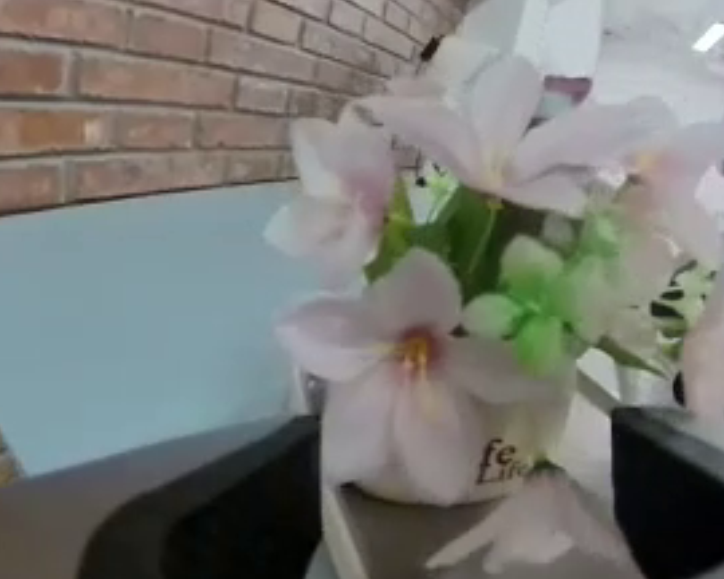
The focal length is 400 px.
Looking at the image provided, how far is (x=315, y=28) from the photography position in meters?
0.615

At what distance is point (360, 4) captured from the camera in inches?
26.53

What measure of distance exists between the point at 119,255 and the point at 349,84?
0.587 metres

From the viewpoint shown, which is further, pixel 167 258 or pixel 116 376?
pixel 167 258

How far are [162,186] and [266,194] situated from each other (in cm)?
16.3

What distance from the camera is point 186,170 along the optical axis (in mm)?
546

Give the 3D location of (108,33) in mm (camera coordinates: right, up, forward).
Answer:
(-292, 264, 369)

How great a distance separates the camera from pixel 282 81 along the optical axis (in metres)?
0.617

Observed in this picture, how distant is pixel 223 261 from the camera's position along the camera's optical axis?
411 millimetres

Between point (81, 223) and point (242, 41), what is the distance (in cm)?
33.1

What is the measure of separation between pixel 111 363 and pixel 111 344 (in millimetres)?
20

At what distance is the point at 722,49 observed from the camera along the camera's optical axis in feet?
8.742

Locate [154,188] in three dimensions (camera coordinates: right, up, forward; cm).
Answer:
(-28.1, 12.5, 51.8)

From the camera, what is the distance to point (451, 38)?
2.507 ft

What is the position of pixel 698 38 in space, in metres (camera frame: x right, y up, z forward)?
(3.465, 2.575, 2.786)

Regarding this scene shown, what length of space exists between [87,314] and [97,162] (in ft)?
0.797

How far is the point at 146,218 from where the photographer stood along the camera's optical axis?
0.451 m

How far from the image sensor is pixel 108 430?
0.699ft

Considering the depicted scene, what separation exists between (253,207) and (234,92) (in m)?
0.175
